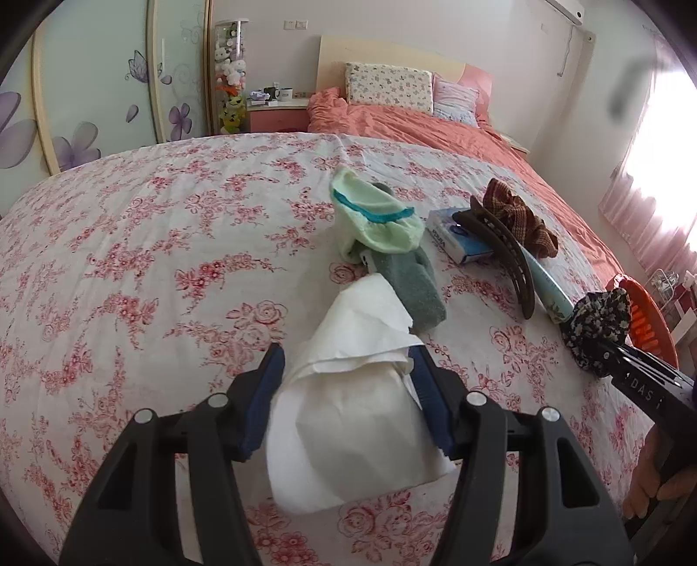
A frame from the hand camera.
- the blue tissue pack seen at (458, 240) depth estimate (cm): 20
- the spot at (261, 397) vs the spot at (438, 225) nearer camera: spot at (261, 397)
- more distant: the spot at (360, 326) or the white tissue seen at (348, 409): spot at (360, 326)
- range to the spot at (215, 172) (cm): 26
